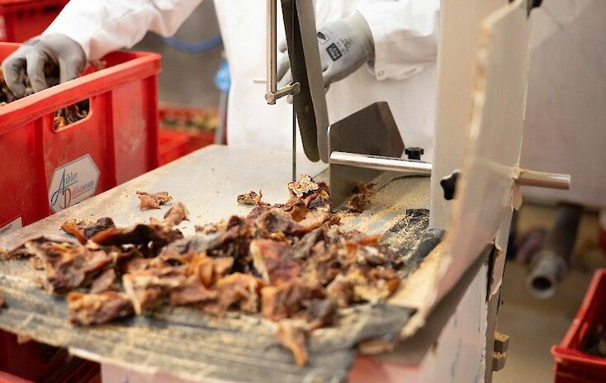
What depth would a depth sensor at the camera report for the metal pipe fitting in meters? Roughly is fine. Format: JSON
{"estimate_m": 2.5}

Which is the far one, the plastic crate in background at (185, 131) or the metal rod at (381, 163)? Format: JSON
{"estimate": "plastic crate in background"}

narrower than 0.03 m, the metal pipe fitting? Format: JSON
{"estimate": false}

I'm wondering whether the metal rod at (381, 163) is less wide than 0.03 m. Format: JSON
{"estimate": true}

